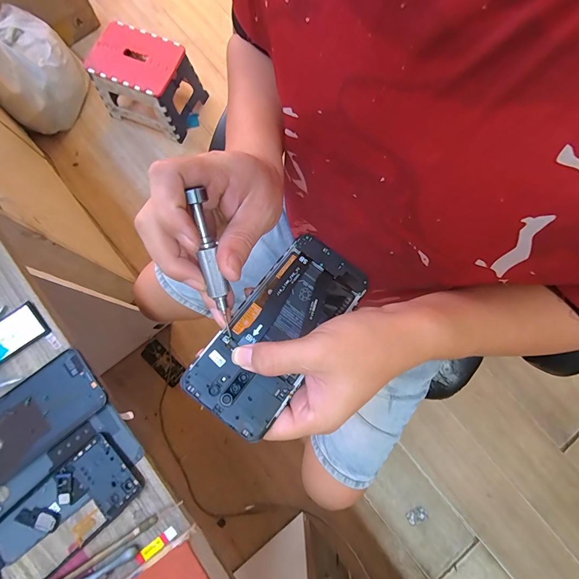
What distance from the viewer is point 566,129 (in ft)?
0.55

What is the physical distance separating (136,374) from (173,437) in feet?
0.78

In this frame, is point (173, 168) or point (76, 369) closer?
point (173, 168)

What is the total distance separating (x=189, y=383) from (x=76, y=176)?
127.4 cm

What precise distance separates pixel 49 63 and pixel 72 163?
297 millimetres

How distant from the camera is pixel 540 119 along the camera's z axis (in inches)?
6.73

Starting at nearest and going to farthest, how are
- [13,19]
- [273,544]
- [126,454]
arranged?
1. [126,454]
2. [273,544]
3. [13,19]

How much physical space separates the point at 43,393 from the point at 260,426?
271 millimetres

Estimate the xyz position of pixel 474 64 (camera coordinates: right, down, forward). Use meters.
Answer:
(0.096, -0.117, 0.177)

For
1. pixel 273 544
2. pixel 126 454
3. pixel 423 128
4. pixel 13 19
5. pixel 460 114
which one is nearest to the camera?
pixel 460 114

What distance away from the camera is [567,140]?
0.556ft

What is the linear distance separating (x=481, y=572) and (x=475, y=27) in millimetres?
1326

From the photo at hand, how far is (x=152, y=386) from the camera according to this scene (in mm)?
1095

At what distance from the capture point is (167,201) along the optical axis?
0.20 metres

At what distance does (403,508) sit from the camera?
0.99 m

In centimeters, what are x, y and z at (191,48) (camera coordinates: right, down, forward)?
(-39.1, -95.8, 137.3)

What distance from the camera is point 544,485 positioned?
99.2 centimetres

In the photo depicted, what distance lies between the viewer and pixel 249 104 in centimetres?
35.6

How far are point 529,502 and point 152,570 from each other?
112.3 cm

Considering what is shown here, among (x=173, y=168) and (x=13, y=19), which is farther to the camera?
(x=13, y=19)

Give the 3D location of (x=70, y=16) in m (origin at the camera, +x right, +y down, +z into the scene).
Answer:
(-0.782, -0.977, 1.244)

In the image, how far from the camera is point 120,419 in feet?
1.18

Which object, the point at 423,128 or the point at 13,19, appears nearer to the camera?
the point at 423,128
